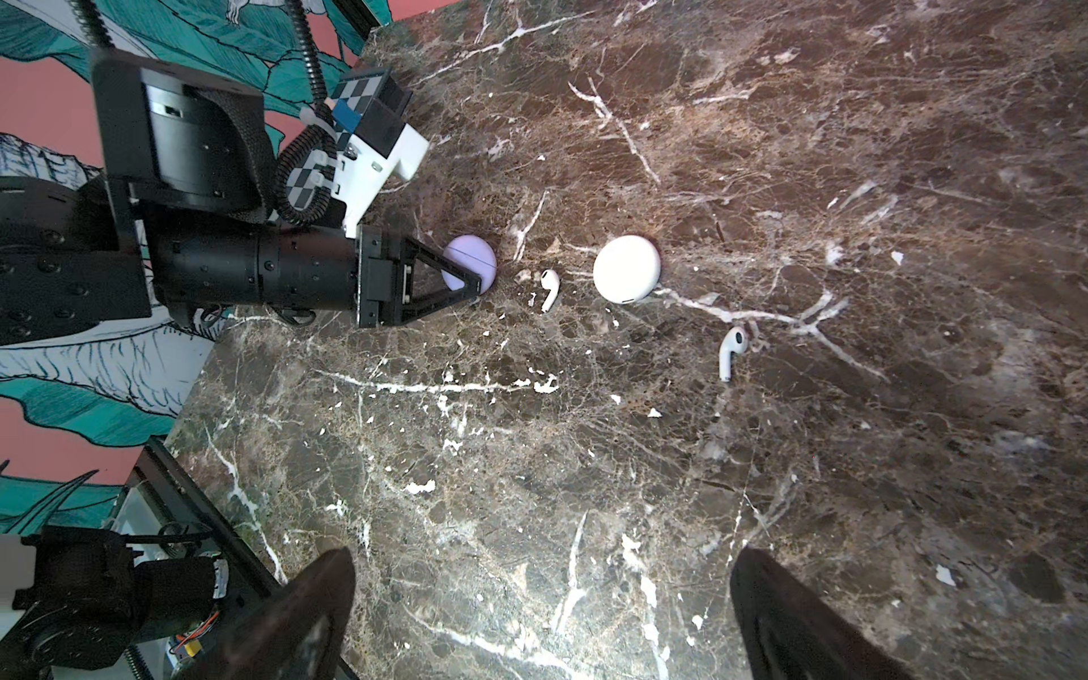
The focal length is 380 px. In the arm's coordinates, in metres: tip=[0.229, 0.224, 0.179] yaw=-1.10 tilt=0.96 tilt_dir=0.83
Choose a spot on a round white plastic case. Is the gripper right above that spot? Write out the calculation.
Round white plastic case: pixel (627, 270)
Spot straight below the gripper: (659, 545)
Error right in the picture ~ 0.003 m
Error up in the picture ~ 0.171 m
Picture right, in the arm's axes = (cos(yaw), sin(yaw)) = (cos(-1.10), sin(-1.10)) = (0.454, -0.891)
Picture up, in the arm's axes = (-sin(yaw), cos(yaw)) = (0.891, 0.454)
Move = error right * picture right + error up * picture up = 0.003 * (0.454, -0.891) + 0.171 * (0.891, 0.454) = (0.154, 0.075) m
Goal = tip + move = (0.229, 0.224) + (0.154, 0.075) = (0.383, 0.299) m
Distance to move = sqrt(0.154**2 + 0.075**2) = 0.171 m
Lined up (within 0.02 m)? 0.171 >= 0.02, so no
